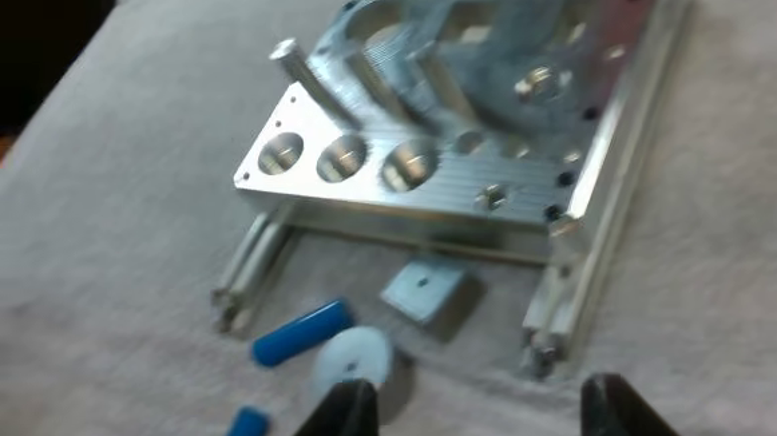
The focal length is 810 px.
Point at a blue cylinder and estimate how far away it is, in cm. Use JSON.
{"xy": [301, 331], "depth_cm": 49.9}
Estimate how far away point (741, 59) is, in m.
0.507
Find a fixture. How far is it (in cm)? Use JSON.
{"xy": [455, 123], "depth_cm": 49.0}
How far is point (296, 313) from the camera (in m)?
0.529
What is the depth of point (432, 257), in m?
0.473
